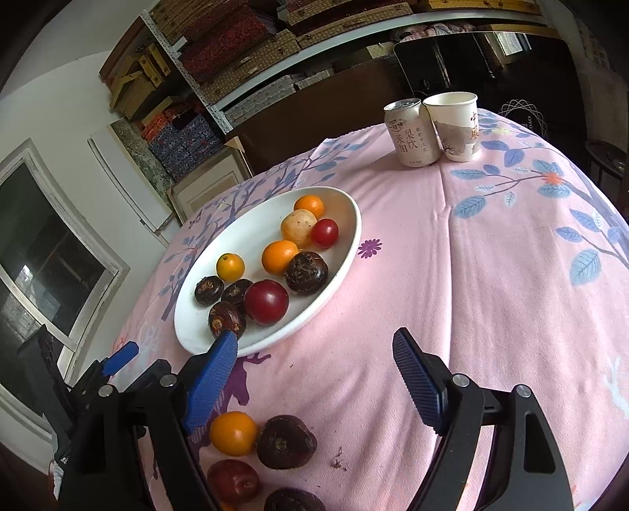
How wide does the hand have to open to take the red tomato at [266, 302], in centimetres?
Just about 4.0 cm.
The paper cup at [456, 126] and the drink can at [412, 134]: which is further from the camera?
That would be the drink can.
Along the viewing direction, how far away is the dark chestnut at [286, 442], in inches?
Somewhere near 5.0 in.
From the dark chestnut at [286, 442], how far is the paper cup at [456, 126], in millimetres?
About 352 mm, straight-line.
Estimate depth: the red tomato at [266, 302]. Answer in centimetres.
I'd estimate 20.1 cm.
